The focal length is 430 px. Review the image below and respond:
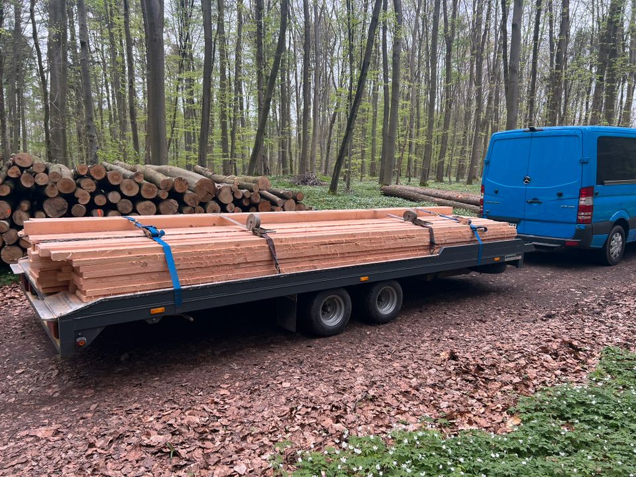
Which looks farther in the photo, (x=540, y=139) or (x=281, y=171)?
(x=281, y=171)

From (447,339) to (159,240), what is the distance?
3.75 meters

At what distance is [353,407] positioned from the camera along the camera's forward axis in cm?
395

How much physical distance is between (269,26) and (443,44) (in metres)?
19.6

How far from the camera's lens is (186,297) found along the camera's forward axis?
168 inches

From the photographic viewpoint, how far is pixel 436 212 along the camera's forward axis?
8.60 metres

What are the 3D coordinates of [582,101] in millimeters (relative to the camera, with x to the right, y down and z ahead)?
(23180, -12039, 37812)

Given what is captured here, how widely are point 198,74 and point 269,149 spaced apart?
82.1 ft

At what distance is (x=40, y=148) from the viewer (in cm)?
3438

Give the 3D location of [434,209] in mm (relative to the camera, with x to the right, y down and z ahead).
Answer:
(2370, -597, 8750)

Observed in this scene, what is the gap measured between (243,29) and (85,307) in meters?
24.6

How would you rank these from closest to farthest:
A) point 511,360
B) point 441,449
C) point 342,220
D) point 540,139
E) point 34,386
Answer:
point 441,449 → point 34,386 → point 511,360 → point 342,220 → point 540,139

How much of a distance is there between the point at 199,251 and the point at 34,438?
2.05 metres

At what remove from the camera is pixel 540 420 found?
3.68 metres

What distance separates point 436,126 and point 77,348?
4248cm

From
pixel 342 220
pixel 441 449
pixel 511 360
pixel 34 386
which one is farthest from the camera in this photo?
pixel 342 220

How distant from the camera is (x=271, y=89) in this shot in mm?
17172

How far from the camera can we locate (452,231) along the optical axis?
6.81 m

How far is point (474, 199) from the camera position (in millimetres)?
17031

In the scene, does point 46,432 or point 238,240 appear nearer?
point 46,432

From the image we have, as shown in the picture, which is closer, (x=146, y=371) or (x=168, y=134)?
(x=146, y=371)

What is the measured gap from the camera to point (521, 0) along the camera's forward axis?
56.0ft

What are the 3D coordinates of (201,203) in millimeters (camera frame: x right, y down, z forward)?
(-2632, -783, 9719)
